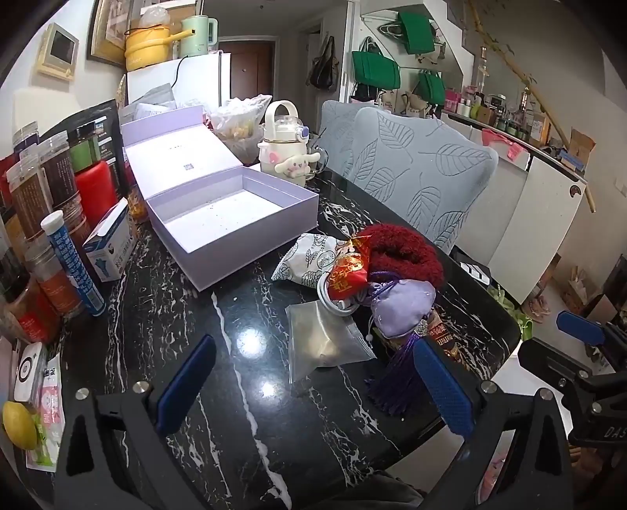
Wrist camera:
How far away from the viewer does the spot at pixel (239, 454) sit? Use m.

approx. 0.143 meters

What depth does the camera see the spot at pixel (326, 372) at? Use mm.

approx. 211 millimeters

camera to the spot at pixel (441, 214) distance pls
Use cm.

approx. 46.4 centimeters

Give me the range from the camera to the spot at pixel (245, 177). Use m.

approx. 0.480 meters

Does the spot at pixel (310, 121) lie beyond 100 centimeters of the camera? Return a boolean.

true

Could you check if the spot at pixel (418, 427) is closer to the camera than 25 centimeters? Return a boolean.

true

